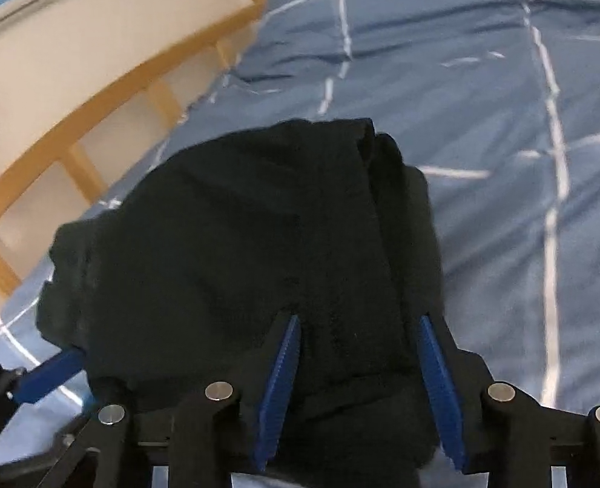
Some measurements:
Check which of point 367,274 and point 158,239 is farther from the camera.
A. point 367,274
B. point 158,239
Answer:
B
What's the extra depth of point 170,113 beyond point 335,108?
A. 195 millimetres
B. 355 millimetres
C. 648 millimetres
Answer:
B
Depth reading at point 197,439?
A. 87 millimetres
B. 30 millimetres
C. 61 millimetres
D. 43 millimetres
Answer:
C
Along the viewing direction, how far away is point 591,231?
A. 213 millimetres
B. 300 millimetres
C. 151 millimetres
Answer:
A
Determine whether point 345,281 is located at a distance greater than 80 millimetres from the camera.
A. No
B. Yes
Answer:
B
